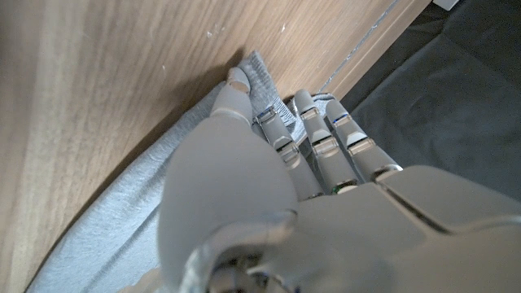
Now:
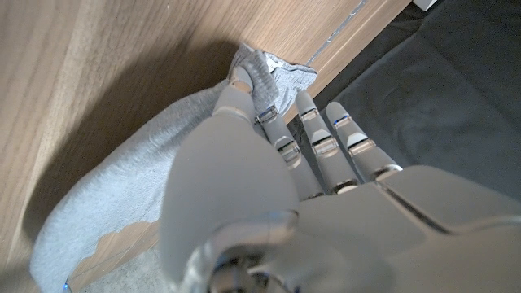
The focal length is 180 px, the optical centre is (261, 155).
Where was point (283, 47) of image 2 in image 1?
[301, 76]
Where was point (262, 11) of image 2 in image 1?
[280, 46]
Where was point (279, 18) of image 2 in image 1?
[299, 48]
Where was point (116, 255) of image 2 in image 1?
out of view
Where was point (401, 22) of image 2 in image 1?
[422, 24]
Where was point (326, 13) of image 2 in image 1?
[348, 32]
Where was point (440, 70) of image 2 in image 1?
[473, 73]
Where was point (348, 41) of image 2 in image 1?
[367, 54]
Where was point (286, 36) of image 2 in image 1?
[305, 64]
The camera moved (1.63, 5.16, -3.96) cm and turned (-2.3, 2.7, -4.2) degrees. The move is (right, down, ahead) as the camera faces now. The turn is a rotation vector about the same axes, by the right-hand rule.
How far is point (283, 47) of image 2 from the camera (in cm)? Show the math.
Match in image 1: (301, 76)
Lens distortion: small, but non-square pixels can throw off triangulation
Estimated depth ~ 29.0 cm
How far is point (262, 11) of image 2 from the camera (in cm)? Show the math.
Match in image 1: (280, 46)
Lens distortion: small, but non-square pixels can throw off triangulation
Estimated depth ~ 20.9 cm
